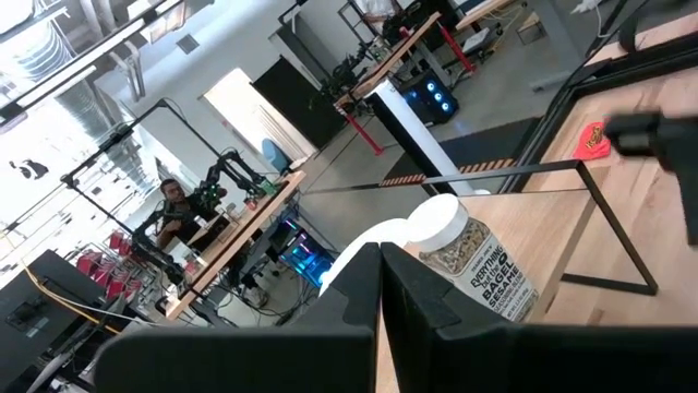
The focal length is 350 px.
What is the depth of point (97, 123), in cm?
362.0
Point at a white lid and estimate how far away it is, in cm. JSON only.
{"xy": [437, 219], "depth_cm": 23.2}
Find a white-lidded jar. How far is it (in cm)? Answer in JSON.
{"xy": [464, 252], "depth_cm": 23.1}
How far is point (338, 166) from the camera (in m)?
4.950
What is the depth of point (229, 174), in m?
2.865
